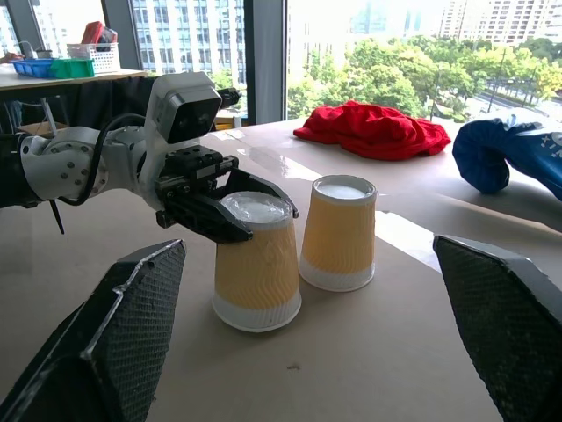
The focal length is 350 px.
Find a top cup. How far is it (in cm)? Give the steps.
Location: (338, 245)
Opposite edges: (336, 290), (339, 175)
Size in the image = √((339 - 336)² + (290 - 175)²) = 115 px
Actual size ≈ 9.9 cm
Distance from the camera = focal length · actual size / size in the image = 350 · 9.9 / 115 = 30.1 cm
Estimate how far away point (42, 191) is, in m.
0.29
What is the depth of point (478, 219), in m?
0.40
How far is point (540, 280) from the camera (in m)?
0.07
